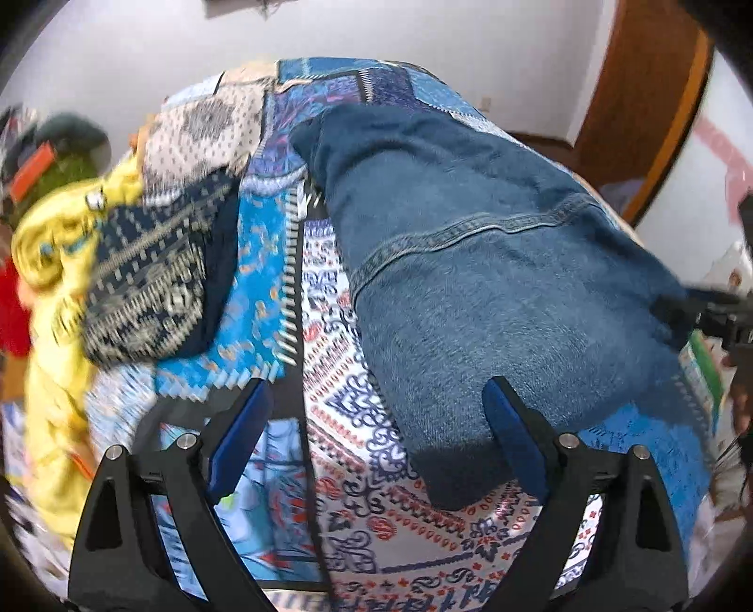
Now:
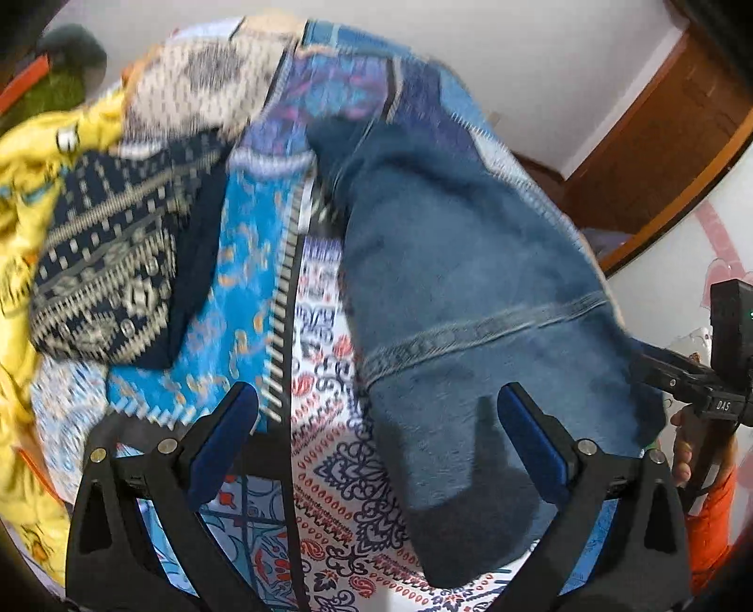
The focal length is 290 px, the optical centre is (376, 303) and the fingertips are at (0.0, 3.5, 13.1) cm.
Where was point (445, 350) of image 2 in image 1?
[400, 253]
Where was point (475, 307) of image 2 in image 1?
[434, 221]
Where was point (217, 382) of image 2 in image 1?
[242, 346]
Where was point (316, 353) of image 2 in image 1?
[322, 304]
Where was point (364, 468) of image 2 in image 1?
[373, 397]
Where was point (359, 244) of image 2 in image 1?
[336, 204]
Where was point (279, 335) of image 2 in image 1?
[291, 297]
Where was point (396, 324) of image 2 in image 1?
[363, 249]
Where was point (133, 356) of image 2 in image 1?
[175, 346]
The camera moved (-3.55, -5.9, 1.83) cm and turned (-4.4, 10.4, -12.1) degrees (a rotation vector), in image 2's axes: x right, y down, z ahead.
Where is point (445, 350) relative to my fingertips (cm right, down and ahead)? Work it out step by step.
Match in image 1: (400, 253)
Lens distortion: small
With the camera's turn undone = (400, 253) rotated by (4.4, -10.4, 12.1) degrees = (360, 231)
Disparity in y = 231 − 350 = -119 px
Pixels from centre = 231 − 303 = -72 px
Depth = (focal length × move down − pixels from centre × move ahead) ÷ disparity = (290 × (-5.9) − (-72) × 1.83) ÷ (-119) = (-1711 − (-131.76)) ÷ (-119) = -1579.24 ÷ (-119) = 13.3 cm
Right of the camera = (x − centre x) × depth ÷ focal length = (445 − 376) × 13.3 ÷ 290 = 3.2 cm
Down from the camera = (y − centre y) × depth ÷ focal length = (350 − 303) × 13.3 ÷ 290 = 2.2 cm
From the fingertips = (right, down, depth) − fingertips = (3.2, 2.2, 13.3) − (0.0, 3.5, 13.1) = (3.2, -1.3, 0.2) cm
Between the fingers? maybe
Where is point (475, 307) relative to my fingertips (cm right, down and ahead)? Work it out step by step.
Match in image 1: (434, 221)
Lens distortion: small
With the camera's turn undone = (434, 221) rotated by (4.4, -10.4, 12.1) degrees = (400, 207)
Disparity in y = 207 − 307 = -100 px
Pixels from centre = 207 − 303 = -96 px
Depth = (focal length × move down − pixels from centre × move ahead) ÷ disparity = (290 × (-5.9) − (-96) × 1.83) ÷ (-100) = (-1711 − (-175.68)) ÷ (-100) = -1535.32 ÷ (-100) = 15.4 cm
Right of the camera ≈ 5.4 cm
Down from the camera ≈ 0.2 cm
From the fingertips = (right, down, depth) − fingertips = (5.4, 0.2, 15.4) − (0.0, 3.5, 13.1) = (5.4, -3.3, 2.3) cm
Between the fingers? no
